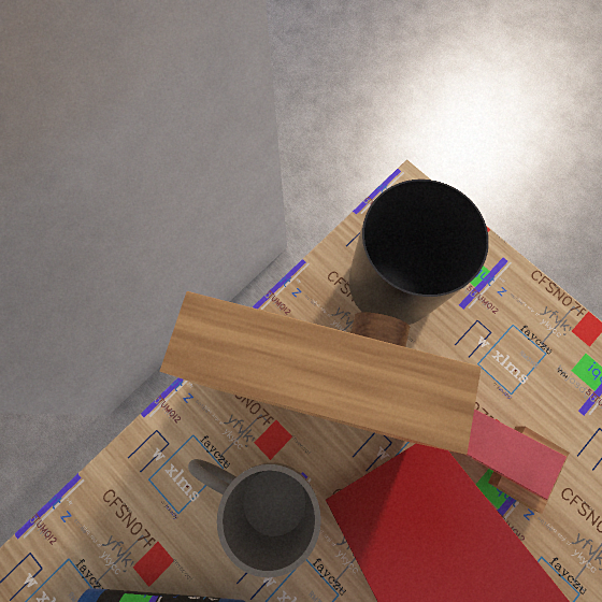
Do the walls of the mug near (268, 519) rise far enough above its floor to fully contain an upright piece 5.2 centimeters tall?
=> Yes
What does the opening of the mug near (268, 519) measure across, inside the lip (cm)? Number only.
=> 7.2
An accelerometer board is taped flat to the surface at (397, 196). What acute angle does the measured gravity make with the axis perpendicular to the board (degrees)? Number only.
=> 90
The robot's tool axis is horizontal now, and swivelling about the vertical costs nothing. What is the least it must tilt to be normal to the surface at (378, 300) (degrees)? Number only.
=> 1
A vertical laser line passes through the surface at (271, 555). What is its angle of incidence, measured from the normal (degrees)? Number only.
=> 85
